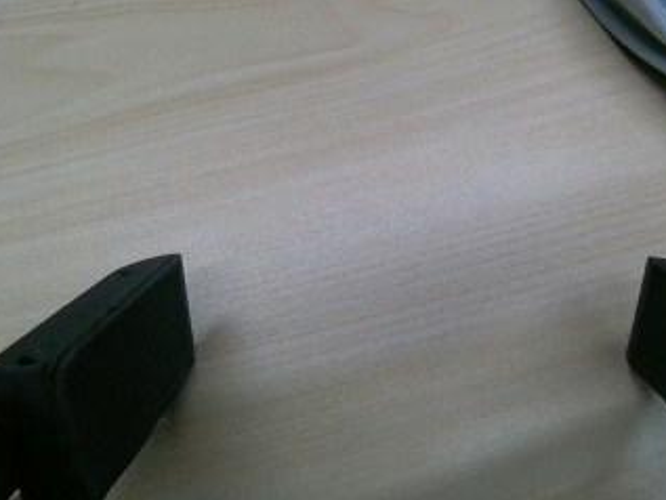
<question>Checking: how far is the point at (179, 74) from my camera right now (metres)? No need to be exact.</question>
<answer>0.14 metres.</answer>
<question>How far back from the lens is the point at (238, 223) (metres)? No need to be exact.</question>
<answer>0.11 metres.</answer>
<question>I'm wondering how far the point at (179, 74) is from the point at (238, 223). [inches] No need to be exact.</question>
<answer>2 inches.</answer>
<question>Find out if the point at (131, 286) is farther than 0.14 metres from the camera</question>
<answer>No.</answer>
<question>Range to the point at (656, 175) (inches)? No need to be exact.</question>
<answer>4 inches.</answer>
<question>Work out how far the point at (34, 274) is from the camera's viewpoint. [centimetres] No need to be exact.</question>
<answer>11 centimetres.</answer>
